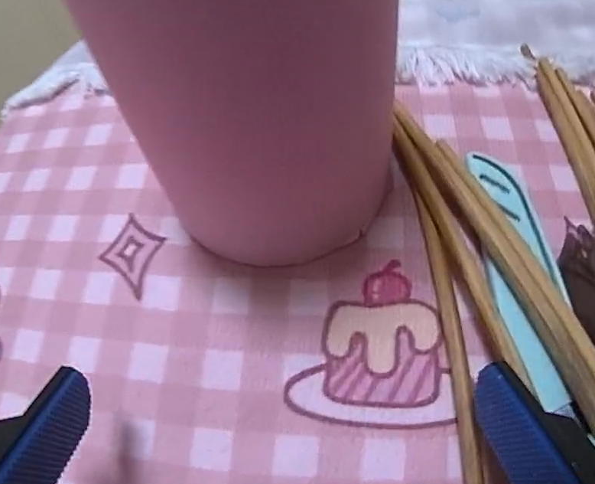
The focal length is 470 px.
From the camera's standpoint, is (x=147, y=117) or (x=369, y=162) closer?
(x=147, y=117)

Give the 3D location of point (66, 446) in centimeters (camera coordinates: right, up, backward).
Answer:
(-5.5, -4.9, -9.5)

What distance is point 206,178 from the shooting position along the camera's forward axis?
0.119 meters

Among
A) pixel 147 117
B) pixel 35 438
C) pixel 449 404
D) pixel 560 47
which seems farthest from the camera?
pixel 560 47

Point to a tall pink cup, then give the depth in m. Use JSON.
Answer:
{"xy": [232, 69], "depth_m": 0.086}

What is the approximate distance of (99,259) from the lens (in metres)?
0.160

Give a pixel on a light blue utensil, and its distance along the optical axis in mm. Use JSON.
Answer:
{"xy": [528, 232], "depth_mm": 147}

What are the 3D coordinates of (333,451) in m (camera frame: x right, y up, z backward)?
(0.010, -0.058, -0.123)

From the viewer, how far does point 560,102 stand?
0.175 meters

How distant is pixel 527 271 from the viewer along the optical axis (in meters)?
0.134

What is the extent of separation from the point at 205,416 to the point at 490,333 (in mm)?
88

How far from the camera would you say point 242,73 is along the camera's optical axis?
3.44 inches

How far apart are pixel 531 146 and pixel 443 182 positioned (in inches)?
1.85

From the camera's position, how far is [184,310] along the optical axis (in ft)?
0.487

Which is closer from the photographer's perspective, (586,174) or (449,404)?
(449,404)

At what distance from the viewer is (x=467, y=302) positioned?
141mm

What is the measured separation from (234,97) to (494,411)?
0.312ft

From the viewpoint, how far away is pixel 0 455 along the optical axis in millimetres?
71

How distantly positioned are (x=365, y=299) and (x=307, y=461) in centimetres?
5.2
